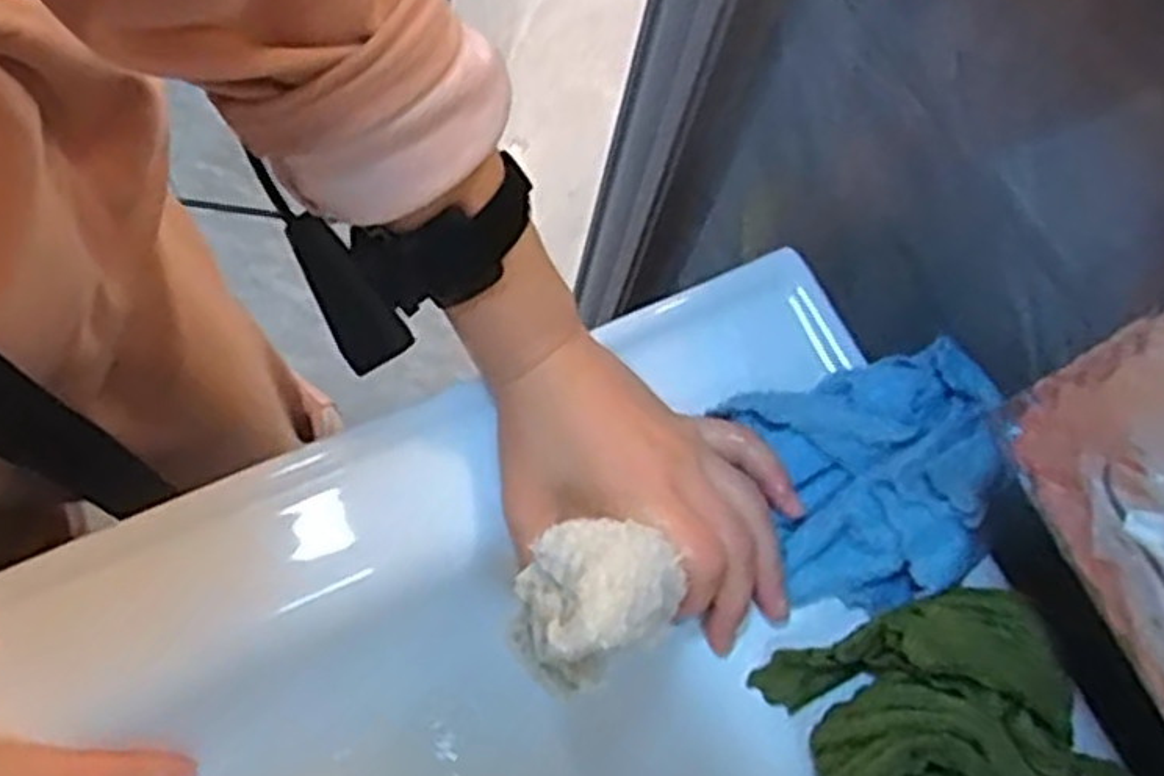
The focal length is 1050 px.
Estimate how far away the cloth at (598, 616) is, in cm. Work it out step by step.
Edge pixels: (577, 519), (577, 691)
True span ≈ 6.2 cm
Span in pixels = 691 - 519 = 172 px
Distance = focal length · true span / span in pixels = 1050 · 6.2 / 172 = 37.8 cm
